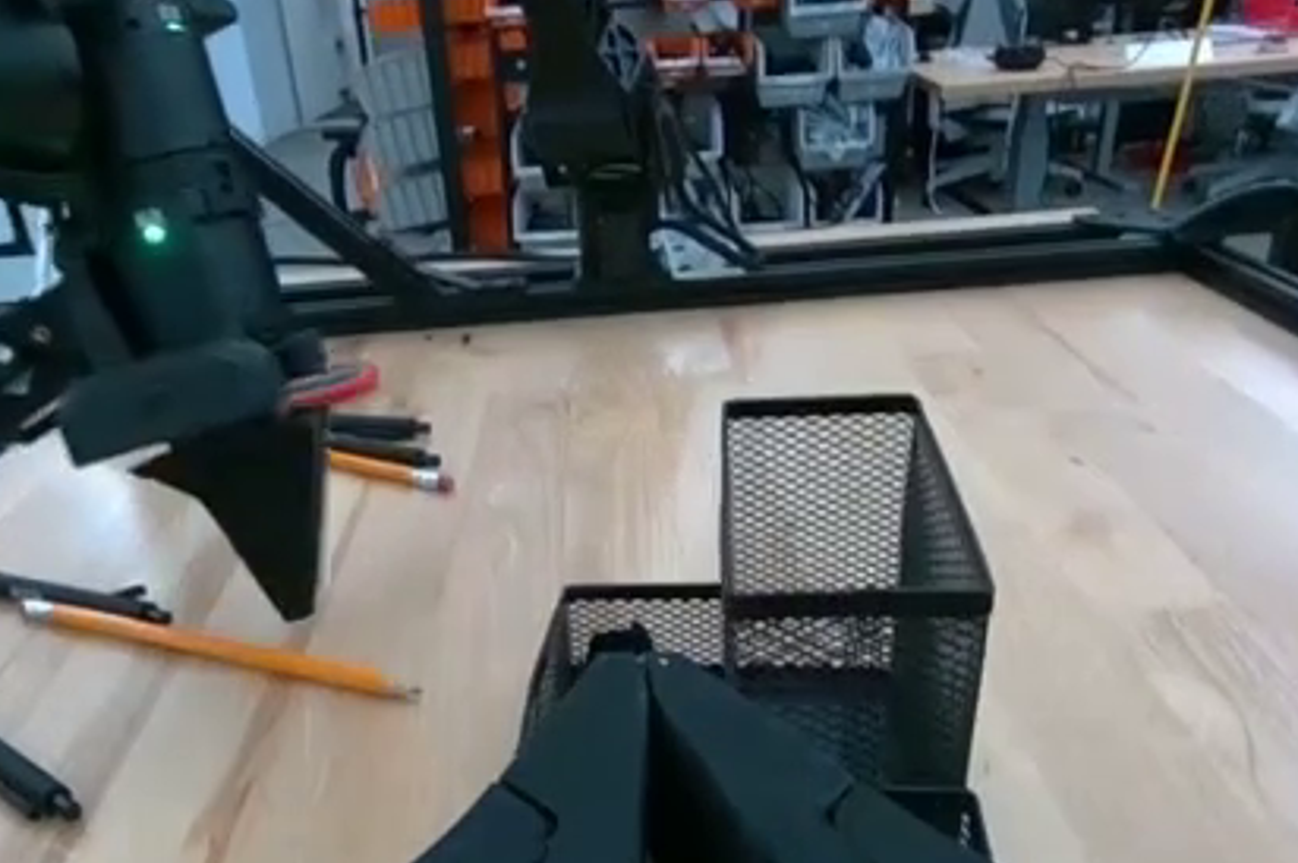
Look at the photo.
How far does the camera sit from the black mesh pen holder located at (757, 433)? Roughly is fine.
The distance between the lens and the black mesh pen holder located at (757, 433) is 28 cm.
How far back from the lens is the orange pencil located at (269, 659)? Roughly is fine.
The depth at the orange pencil located at (269, 659) is 36 cm.
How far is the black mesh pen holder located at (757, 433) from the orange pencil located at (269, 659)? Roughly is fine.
The 3D distance between the black mesh pen holder located at (757, 433) and the orange pencil located at (269, 659) comes to 19 cm.
